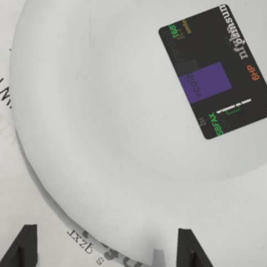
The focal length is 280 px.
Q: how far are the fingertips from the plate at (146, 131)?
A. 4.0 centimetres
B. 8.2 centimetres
B
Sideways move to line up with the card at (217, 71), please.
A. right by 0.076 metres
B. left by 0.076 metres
A
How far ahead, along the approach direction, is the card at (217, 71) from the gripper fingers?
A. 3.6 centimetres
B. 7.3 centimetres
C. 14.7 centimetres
B
